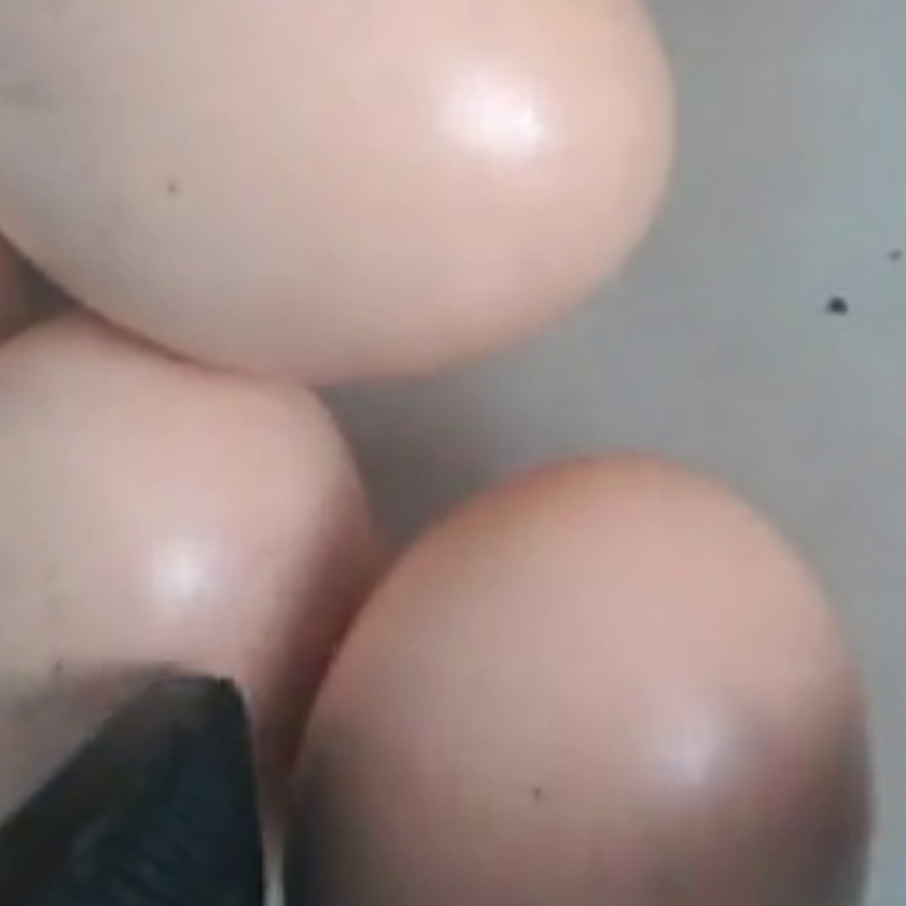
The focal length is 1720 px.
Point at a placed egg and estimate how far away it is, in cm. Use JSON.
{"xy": [578, 827], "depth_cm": 10.4}
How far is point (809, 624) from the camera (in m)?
0.117
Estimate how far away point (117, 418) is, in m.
0.127
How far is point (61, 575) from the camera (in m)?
0.123
